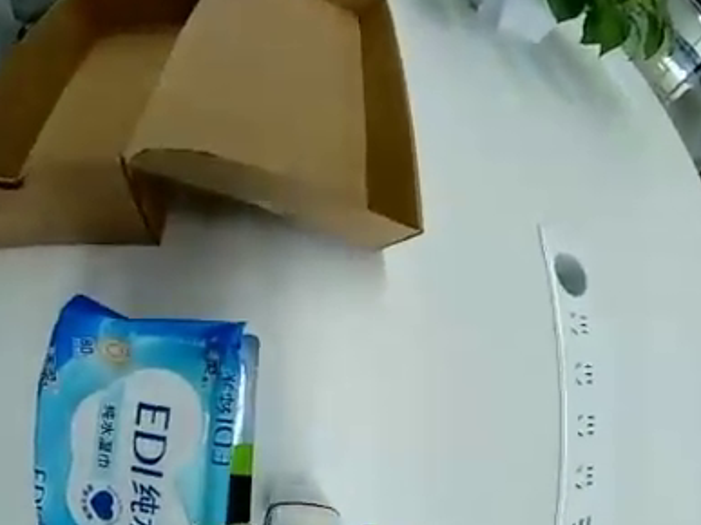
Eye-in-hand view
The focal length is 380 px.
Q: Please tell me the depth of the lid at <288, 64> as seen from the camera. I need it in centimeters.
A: 25.5 centimeters
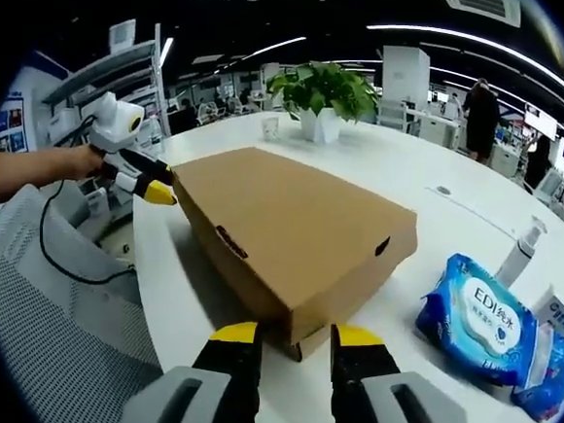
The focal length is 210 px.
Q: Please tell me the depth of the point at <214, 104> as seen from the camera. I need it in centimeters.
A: 494.2 centimeters
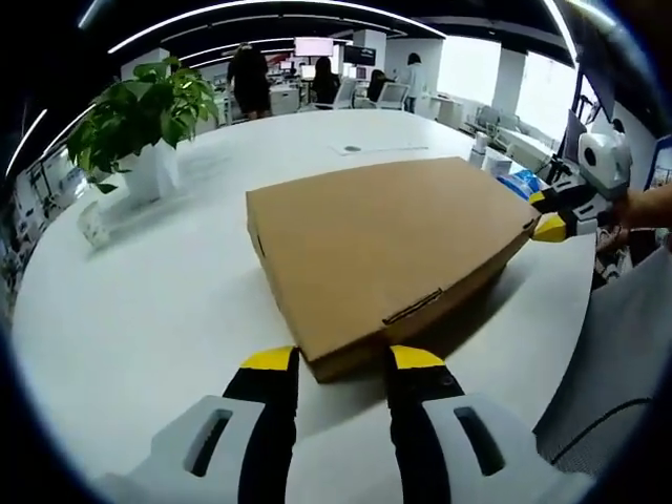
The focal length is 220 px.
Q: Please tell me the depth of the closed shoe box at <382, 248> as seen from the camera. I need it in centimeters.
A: 13.2 centimeters
